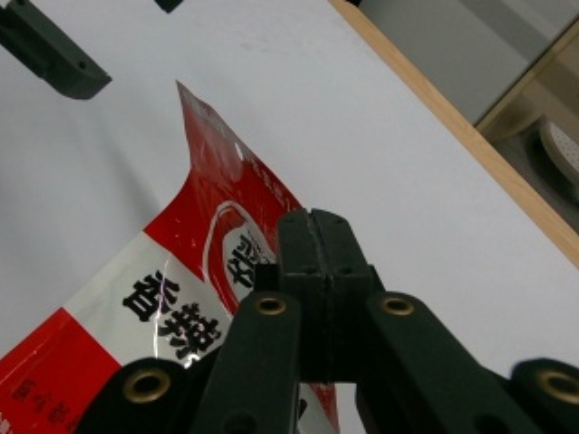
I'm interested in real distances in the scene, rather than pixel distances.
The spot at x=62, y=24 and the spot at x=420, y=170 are 356 millimeters apart.
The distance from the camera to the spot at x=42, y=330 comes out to 197 millimeters.
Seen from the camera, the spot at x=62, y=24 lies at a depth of 337 millimeters.
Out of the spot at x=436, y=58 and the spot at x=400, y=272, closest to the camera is the spot at x=400, y=272.
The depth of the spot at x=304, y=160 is 344 millimeters.
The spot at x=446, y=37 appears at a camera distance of 1410 millimeters.
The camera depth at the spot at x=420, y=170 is 392 millimeters.
